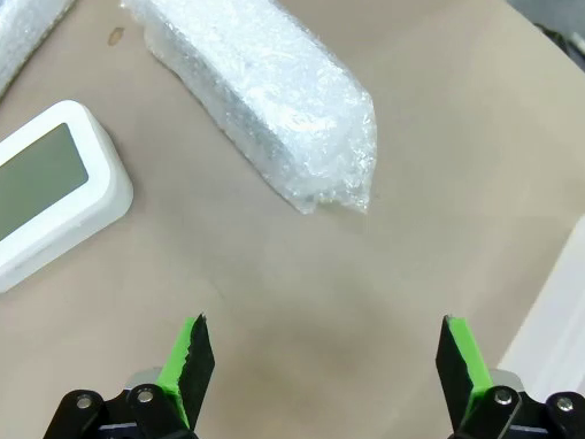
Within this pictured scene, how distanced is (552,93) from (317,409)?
0.231 metres

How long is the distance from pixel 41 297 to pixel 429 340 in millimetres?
205

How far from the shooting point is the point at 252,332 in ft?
0.647

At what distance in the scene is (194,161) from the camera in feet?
0.691

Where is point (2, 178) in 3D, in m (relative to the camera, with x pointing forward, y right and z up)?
(0.169, -0.140, 0.019)

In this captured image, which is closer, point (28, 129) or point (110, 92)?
point (28, 129)

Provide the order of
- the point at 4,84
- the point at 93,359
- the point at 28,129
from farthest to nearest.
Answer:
1. the point at 4,84
2. the point at 93,359
3. the point at 28,129

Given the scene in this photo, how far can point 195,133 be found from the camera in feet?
0.699

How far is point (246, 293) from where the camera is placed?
0.200m

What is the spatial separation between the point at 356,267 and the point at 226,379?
85 millimetres

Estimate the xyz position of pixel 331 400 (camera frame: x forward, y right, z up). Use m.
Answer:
(0.192, 0.019, -0.089)

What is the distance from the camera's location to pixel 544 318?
19.6 centimetres

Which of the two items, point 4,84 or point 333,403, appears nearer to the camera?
point 333,403

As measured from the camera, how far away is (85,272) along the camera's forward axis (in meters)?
0.200

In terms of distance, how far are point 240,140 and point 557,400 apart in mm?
173

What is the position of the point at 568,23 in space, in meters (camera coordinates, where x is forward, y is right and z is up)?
(1.064, 0.914, 0.642)

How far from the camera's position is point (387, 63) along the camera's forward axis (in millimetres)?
222

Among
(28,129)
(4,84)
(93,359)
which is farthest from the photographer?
(4,84)

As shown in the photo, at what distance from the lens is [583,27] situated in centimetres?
106.4

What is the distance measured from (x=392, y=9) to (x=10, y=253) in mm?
248

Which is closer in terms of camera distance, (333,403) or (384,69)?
(333,403)

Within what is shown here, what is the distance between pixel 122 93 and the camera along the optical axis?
217mm

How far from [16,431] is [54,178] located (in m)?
0.152
